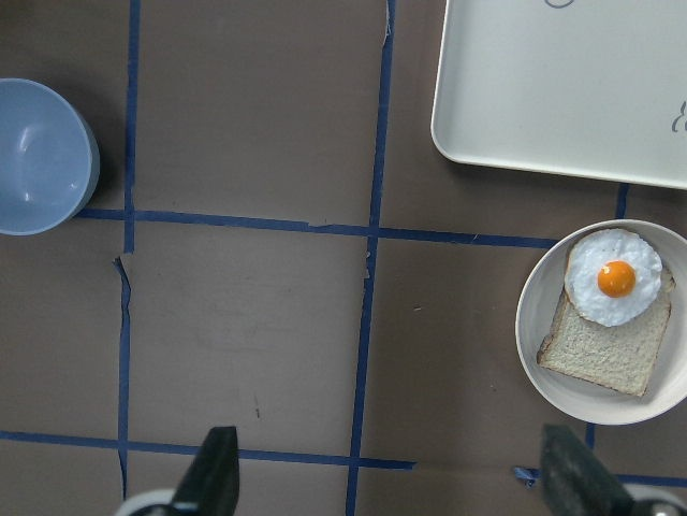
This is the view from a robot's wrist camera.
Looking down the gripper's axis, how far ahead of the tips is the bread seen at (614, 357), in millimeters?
Close to 318 millimeters.
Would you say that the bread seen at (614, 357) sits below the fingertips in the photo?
No.
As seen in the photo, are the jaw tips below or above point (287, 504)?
The jaw tips appear above point (287, 504) in the photo.
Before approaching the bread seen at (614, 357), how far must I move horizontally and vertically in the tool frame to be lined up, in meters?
The alignment correction needed for the bread seen at (614, 357) in the tool frame is 0.245 meters right and 0.073 meters down.
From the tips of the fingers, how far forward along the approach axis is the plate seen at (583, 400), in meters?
0.320 meters forward.
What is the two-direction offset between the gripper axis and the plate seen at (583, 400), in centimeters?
In the end effector's frame, pointing the fingers straight at the plate seen at (583, 400) calls for a shift of 21.8 centimeters right and 11.7 centimeters down.
